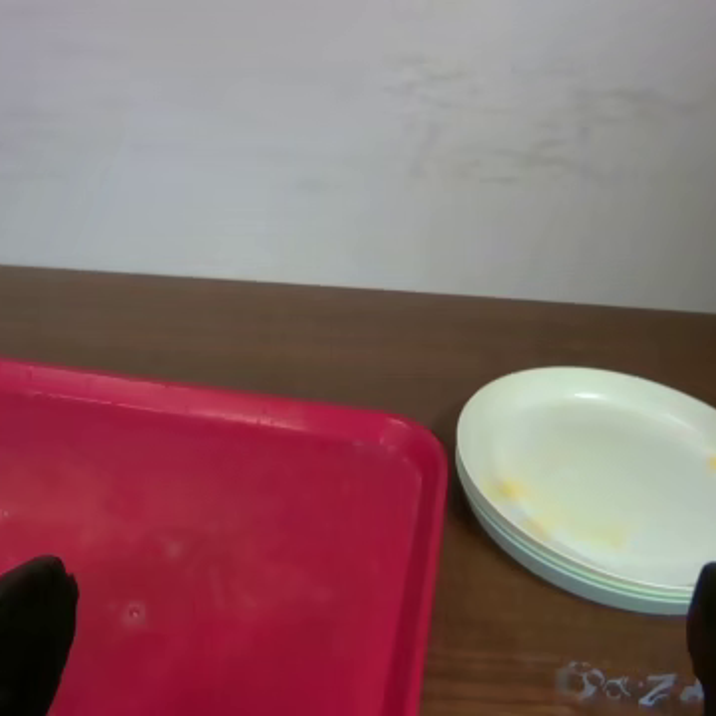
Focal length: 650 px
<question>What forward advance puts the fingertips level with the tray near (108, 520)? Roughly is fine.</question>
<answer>20 centimeters.</answer>
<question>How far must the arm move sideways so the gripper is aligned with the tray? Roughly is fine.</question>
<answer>14 centimeters to the left.</answer>
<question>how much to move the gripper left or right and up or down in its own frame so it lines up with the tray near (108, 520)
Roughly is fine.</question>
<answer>14 centimeters to the left, then 15 centimeters down.</answer>
